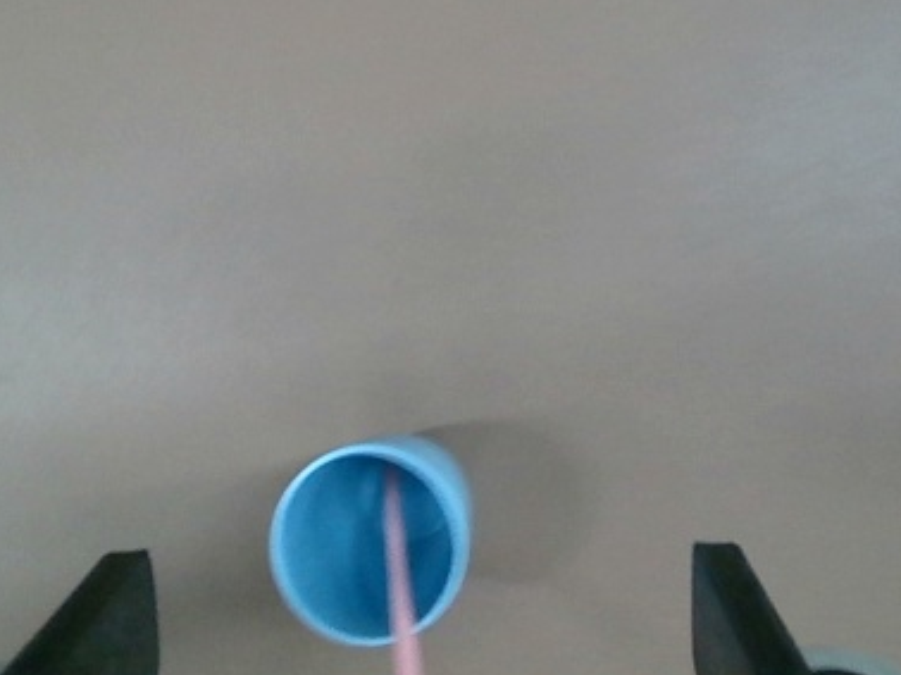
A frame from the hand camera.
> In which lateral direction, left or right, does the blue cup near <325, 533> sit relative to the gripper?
Left.
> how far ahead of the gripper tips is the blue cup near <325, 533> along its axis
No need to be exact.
Looks like 10 inches.
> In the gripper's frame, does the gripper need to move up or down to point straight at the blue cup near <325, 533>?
Go down.
